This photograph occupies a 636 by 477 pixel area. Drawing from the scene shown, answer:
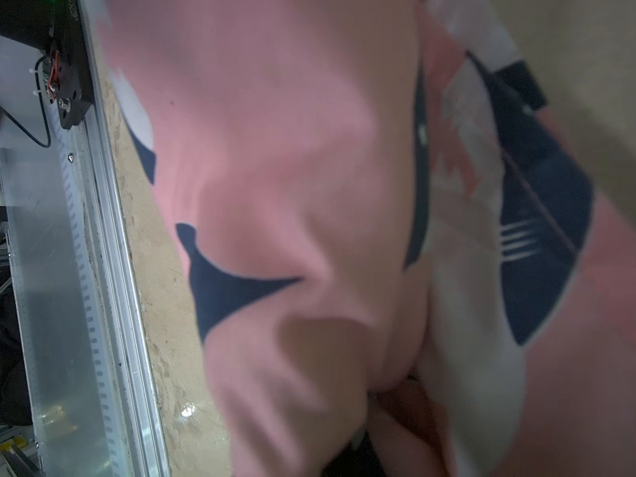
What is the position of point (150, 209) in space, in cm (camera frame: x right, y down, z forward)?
(-13.3, -2.1, 20.3)

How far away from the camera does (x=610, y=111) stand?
6.9 centimetres

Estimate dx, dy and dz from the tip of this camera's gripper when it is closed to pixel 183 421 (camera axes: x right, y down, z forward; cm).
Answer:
(-9.6, 7.9, 10.2)

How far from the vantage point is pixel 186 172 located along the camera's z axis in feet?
0.19

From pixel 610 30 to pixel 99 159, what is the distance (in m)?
0.34

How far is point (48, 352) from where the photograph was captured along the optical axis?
0.39 metres

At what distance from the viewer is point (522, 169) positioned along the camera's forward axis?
7.6cm

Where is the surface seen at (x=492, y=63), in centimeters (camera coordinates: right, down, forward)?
(4.8, -4.5, 7.7)

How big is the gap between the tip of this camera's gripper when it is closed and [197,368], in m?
0.12

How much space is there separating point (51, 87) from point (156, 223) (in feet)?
0.73

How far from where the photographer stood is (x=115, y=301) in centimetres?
24.8

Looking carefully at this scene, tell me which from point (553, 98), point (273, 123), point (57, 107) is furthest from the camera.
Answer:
point (57, 107)

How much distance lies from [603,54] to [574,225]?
0.127 ft

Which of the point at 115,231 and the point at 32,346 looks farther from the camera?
the point at 32,346

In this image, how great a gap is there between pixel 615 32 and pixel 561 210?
1.57 inches

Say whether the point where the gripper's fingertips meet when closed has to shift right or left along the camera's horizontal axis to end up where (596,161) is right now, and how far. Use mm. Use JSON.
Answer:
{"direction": "right", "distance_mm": 75}

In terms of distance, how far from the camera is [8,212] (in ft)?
1.64

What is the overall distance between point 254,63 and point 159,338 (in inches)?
8.73

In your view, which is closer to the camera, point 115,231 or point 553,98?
point 553,98

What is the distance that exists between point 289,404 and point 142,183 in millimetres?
216

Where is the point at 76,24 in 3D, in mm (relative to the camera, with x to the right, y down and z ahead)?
(-235, -193, 242)

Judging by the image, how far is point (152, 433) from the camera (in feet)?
0.74

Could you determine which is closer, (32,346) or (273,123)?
(273,123)

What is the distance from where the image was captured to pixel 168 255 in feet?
0.63

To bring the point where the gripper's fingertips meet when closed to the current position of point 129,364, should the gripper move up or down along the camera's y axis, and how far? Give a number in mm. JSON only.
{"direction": "down", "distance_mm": 61}

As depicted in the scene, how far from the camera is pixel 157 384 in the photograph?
21.7cm

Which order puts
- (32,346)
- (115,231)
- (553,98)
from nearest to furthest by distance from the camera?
1. (553,98)
2. (115,231)
3. (32,346)
